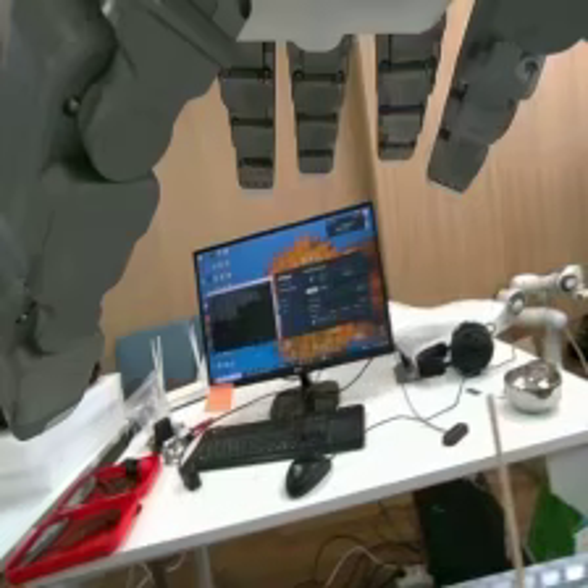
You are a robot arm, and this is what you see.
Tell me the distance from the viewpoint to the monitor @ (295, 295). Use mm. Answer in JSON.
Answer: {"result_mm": 1042}
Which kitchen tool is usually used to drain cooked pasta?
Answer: A colander
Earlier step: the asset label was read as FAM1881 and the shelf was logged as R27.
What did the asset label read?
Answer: FAM1881
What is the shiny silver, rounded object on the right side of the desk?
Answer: A metal bowl
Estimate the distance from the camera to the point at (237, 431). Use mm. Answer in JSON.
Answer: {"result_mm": 965}
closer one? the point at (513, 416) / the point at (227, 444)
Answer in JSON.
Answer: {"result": "point at (513, 416)"}
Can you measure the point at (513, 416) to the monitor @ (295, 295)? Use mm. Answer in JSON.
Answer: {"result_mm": 577}
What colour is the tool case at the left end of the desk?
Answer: The tool case is red.
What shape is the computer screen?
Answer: Rectangular
